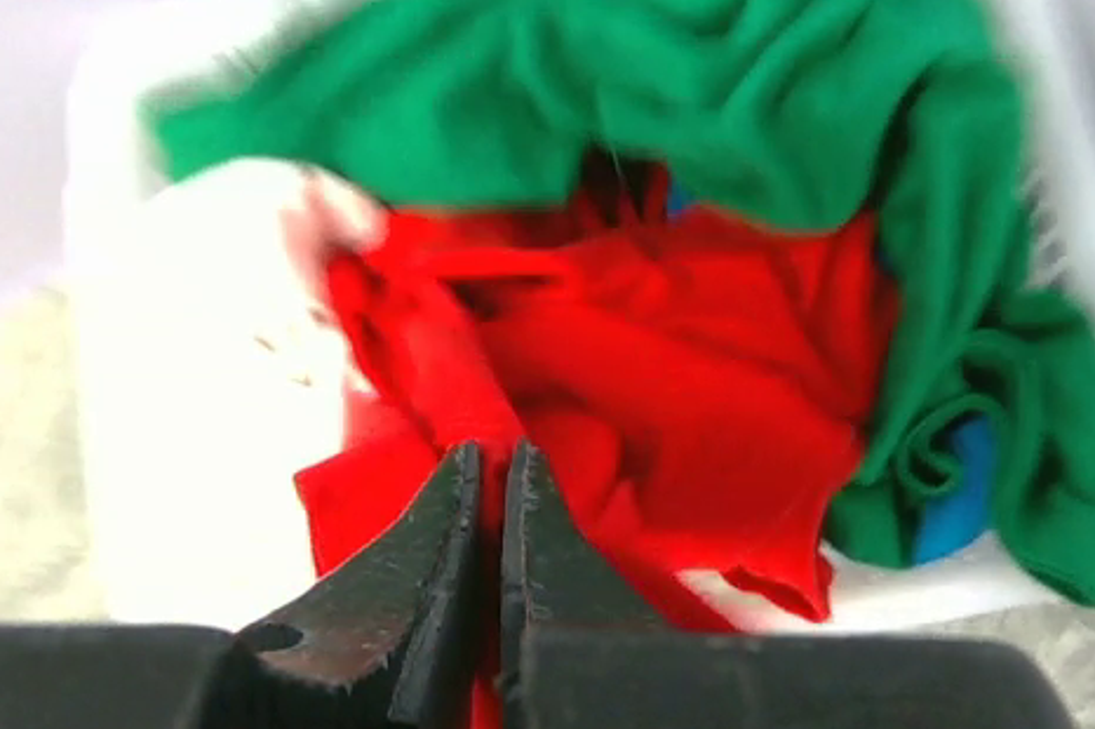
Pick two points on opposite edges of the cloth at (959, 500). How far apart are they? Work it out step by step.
True size ≈ 4.4 cm
Endpoints: (944, 556), (983, 420)
Size in the image = sqrt((983 - 944)^2 + (556 - 420)^2) = 141 px
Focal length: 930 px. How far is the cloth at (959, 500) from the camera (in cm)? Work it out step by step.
Distance = focal length * true size / size in the image = 930 * 4.4 / 141 = 29.0 cm
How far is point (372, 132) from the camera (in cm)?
31.2
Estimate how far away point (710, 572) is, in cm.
28.9
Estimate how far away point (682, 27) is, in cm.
27.0
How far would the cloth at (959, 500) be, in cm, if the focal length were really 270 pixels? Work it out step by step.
Distance = focal length * true size / size in the image = 270 * 4.4 / 141 = 8.4 cm
